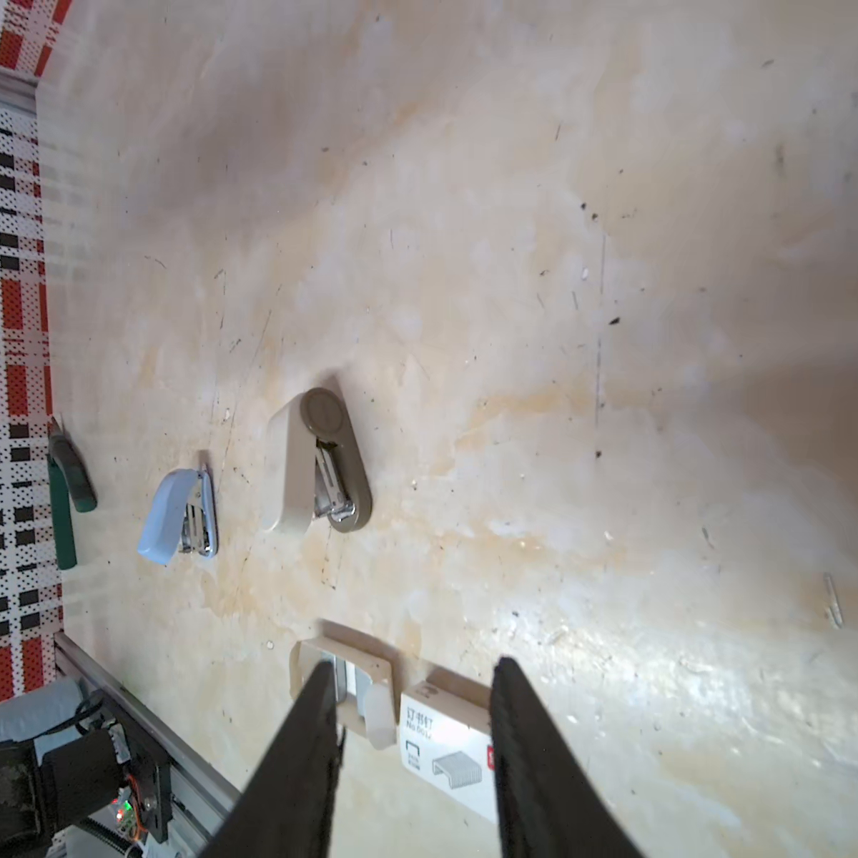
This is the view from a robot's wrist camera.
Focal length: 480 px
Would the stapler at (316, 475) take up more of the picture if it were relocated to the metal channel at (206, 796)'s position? no
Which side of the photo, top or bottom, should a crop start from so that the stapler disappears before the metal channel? top
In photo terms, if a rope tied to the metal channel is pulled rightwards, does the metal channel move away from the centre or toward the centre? toward the centre
